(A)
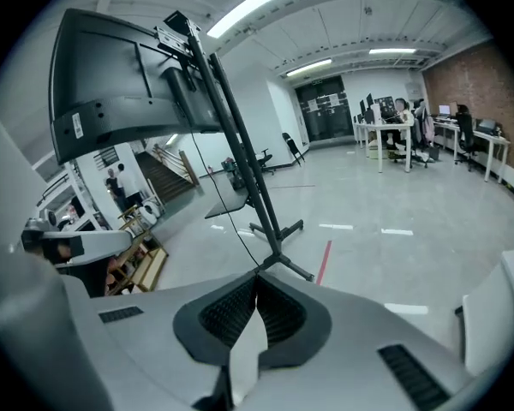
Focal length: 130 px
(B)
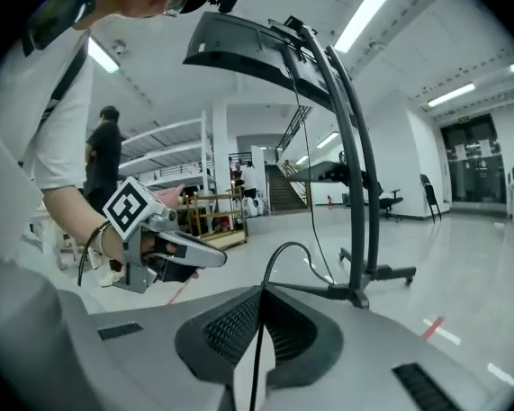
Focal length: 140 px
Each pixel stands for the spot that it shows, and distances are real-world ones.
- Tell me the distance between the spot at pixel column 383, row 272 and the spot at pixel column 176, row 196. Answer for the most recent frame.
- 6.4 feet
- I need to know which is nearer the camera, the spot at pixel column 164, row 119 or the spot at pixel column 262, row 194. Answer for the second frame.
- The spot at pixel column 164, row 119
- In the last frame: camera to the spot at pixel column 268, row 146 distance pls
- 25.9 feet
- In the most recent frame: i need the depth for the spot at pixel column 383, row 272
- 1.5 feet
